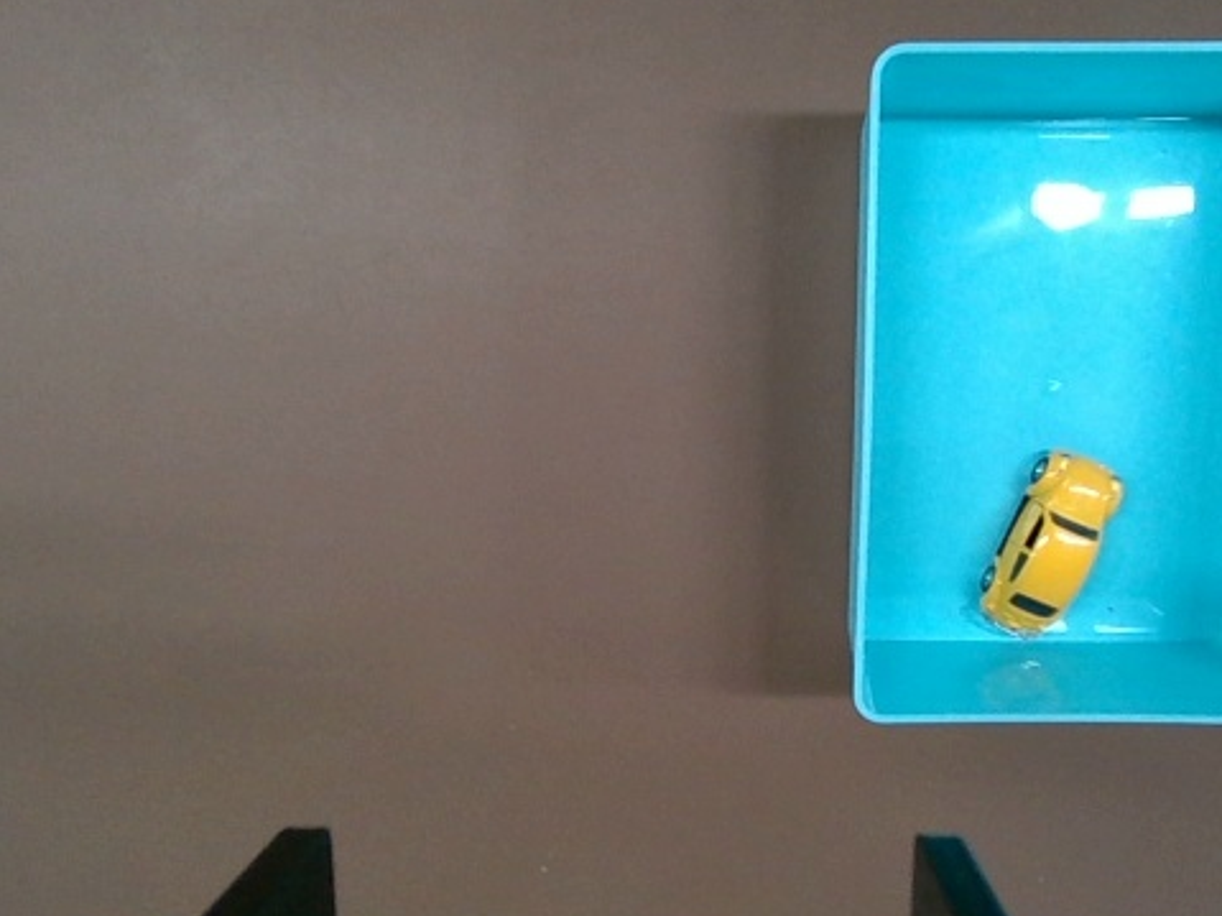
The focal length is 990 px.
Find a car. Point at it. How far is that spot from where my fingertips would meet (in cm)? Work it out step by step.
Where the fingertips would meet: pixel (632, 858), depth ≈ 16.4 cm
Car: pixel (1044, 557), depth ≈ 54.2 cm
Forward = object depth - fingertip depth = 54.2 - 16.4 = 37.8 cm
Right of the fingertips ≈ 20.1 cm
Down from the fingertips ≈ -2.8 cm
Straight-line distance = √(forward² + right² + down²) = √(37.8² + 20.1² + (-2.8)²) = 42.9 cm
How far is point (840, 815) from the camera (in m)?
0.608
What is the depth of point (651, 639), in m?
0.591
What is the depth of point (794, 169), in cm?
54.3
